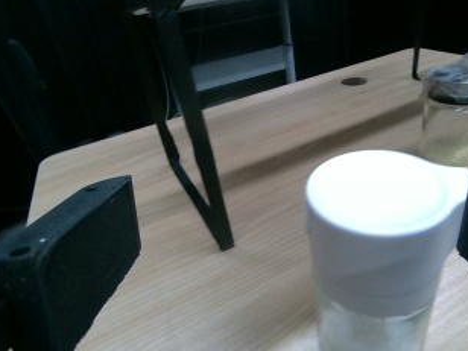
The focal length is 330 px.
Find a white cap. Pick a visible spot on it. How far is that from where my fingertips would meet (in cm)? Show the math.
Where the fingertips would meet: at (295, 188), depth ~ 11.2 cm
White cap: at (386, 198), depth ~ 13.1 cm
Forward = object depth - fingertip depth = 13.1 - 11.2 = 1.9 cm
Right of the fingertips ~ 3.8 cm
Down from the fingertips ~ 0.5 cm
Straight-line distance = sqrt(forward**2 + right**2 + down**2) = sqrt(1.9**2 + 3.8**2 + 0.5**2) = 4.3 cm
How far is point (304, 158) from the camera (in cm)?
41.2
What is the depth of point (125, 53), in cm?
191.1
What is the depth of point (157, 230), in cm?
33.3
